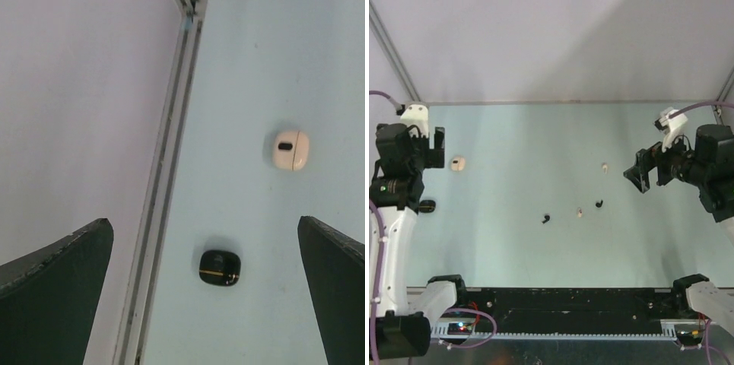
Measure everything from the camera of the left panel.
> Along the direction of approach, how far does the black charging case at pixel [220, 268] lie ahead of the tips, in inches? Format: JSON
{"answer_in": 4.0}
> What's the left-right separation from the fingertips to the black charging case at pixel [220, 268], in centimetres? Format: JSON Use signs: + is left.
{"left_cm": -1.7}
